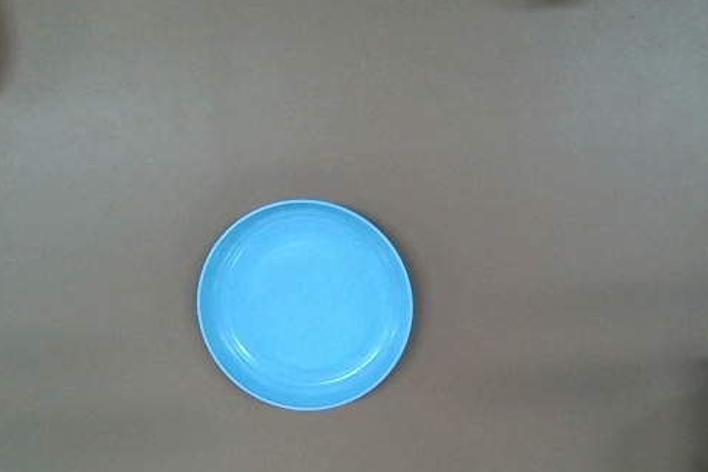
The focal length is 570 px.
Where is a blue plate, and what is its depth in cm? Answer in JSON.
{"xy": [302, 287], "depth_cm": 53.9}
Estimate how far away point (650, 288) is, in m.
0.539
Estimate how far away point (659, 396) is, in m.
0.560
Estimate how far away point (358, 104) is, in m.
0.511
